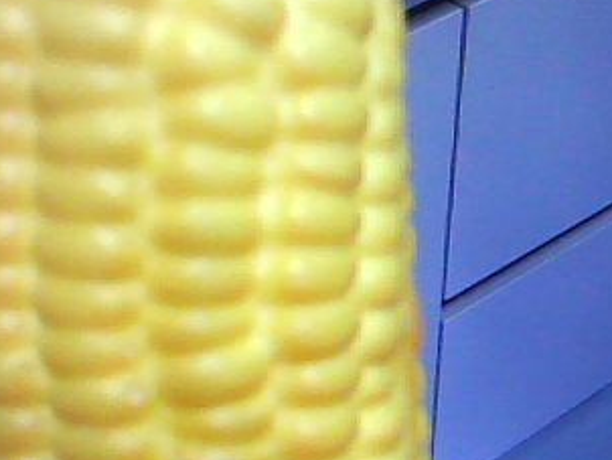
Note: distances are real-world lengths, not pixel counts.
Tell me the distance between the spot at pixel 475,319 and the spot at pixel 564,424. Around 46.7 centimeters
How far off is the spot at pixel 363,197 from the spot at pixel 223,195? Around 1.3 centimeters
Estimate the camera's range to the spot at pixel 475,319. Around 106.7 centimeters
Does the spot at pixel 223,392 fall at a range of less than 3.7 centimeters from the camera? No
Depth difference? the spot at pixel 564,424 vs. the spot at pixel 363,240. Around 137.4 centimeters
